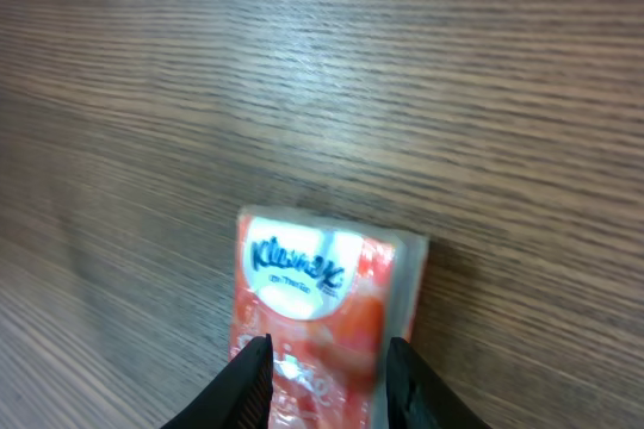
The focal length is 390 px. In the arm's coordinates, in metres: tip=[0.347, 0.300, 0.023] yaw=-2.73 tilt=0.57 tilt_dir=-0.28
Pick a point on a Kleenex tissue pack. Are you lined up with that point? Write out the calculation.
Kleenex tissue pack: pixel (323, 280)
Spot straight below the gripper: (336, 348)
Error right in the image ~ -0.004 m
Error up in the image ~ 0.017 m
Image right, in the arm's axes = (cos(yaw), sin(yaw)) = (cos(-2.73), sin(-2.73)) = (-0.916, -0.400)
Image up, in the arm's axes = (-sin(yaw), cos(yaw)) = (0.400, -0.916)
Move = error right * image right + error up * image up = -0.004 * (-0.916, -0.400) + 0.017 * (0.400, -0.916) = (0.010, -0.014) m
Goal = tip + move = (0.347, 0.300) + (0.010, -0.014) = (0.357, 0.286) m
Distance to move = sqrt(0.010**2 + (-0.014)**2) = 0.017 m
Lined up (within 0.02 m)? 0.017 < 0.02, so yes
